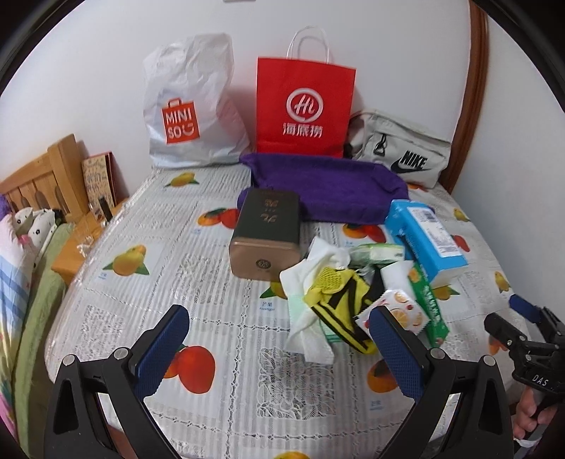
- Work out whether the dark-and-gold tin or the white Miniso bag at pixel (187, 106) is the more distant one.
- The white Miniso bag.
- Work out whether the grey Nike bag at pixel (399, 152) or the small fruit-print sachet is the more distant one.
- The grey Nike bag.
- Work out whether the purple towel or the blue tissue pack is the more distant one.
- The purple towel.
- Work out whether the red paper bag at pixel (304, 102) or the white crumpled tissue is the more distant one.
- The red paper bag.
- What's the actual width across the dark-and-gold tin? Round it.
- 3 in.
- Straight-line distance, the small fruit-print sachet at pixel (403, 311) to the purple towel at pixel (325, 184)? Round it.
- 13 in.
